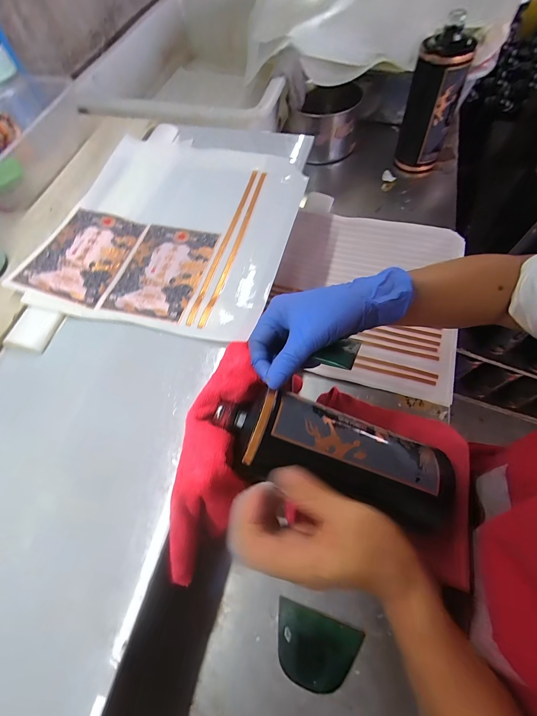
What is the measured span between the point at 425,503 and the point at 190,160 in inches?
19.85

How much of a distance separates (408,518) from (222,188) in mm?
464

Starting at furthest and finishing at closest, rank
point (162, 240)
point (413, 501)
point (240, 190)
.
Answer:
point (240, 190) > point (162, 240) > point (413, 501)

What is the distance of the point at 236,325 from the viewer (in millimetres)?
321

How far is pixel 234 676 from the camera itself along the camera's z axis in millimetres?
302

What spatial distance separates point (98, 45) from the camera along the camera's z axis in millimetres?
648

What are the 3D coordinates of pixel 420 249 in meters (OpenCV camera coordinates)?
(0.241, -0.172, 0.503)

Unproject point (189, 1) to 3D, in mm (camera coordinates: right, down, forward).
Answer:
(-186, -845, 751)

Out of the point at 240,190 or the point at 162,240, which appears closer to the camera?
the point at 162,240

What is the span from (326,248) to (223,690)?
55.8cm

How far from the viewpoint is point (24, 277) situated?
14.03 inches

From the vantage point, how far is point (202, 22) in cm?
76.1

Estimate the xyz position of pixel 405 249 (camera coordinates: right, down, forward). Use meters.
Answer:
(0.219, -0.174, 0.506)

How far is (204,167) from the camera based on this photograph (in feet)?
1.47

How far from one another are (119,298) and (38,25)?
0.57 metres

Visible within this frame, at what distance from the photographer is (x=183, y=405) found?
0.30 m

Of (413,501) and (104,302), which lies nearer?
(413,501)

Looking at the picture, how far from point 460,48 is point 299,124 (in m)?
0.25

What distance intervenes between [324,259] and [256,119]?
0.23 m

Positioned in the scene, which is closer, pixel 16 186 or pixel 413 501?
pixel 413 501

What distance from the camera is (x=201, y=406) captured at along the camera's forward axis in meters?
0.28

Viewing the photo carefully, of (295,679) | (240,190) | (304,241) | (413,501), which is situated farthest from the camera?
(304,241)

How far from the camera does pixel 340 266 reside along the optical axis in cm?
51.1
